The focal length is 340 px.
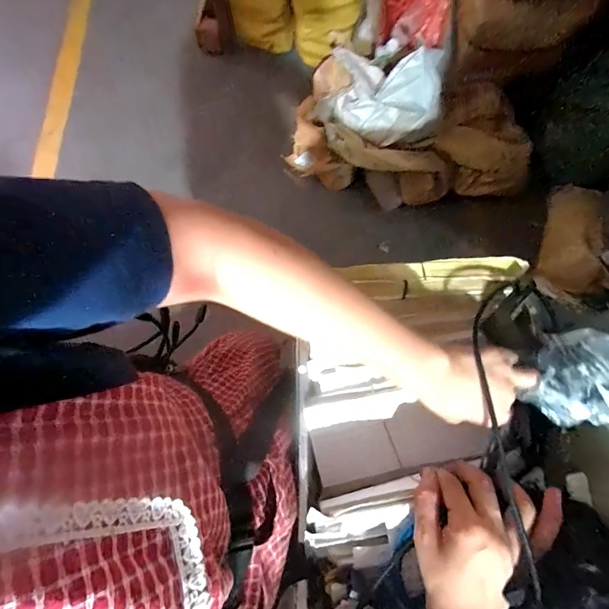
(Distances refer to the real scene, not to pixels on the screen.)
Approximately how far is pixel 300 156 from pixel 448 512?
122.0 cm

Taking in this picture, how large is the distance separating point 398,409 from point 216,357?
9.63 inches

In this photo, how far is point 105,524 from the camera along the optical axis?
15.5 cm

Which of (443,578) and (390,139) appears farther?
(390,139)

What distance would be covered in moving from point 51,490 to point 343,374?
33.1cm

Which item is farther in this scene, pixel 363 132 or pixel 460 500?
pixel 363 132

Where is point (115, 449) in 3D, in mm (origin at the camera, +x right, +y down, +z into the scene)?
(-99, 76, 177)

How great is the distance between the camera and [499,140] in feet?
3.88

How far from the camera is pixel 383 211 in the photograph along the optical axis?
57.19 inches

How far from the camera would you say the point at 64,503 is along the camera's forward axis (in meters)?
0.14

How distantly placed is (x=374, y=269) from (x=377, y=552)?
1.027ft

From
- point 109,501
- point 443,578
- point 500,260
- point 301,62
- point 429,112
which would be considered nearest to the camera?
point 109,501

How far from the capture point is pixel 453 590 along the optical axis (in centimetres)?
27.9

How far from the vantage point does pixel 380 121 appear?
1.19 metres

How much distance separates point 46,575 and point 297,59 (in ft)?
5.84

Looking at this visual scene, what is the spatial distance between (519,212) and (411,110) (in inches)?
24.86

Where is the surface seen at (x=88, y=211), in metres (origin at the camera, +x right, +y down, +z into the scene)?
(-0.124, -0.053, 0.193)

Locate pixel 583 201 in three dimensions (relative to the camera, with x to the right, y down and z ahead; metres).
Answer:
(0.985, -0.363, 1.185)

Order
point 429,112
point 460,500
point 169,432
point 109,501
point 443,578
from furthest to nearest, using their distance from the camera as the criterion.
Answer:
point 429,112, point 460,500, point 443,578, point 169,432, point 109,501

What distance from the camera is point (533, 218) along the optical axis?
131.1cm

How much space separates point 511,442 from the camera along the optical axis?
35.8 centimetres

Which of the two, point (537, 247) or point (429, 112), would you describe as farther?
point (537, 247)

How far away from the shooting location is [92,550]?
0.476 ft
